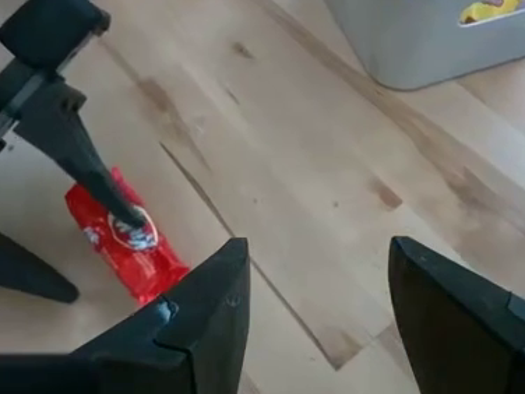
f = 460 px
Operator: how far forward must the claw go to be level with the red candy bar wrapper at [137, 252]
Robot: ~108 millimetres.
Operator: Give me the in-plane correction for aiming the gripper at the white bin at [416, 46].
Robot: Right 61 millimetres / up 39 millimetres.
Operator: State the lateral offset of the red candy bar wrapper at [137, 252] with respect to the gripper tips.
Robot: Left 87 millimetres.
Operator: What is the projected distance from the fingertips to the white bin at [416, 46] along the approach direction?
Robot: ~168 millimetres.
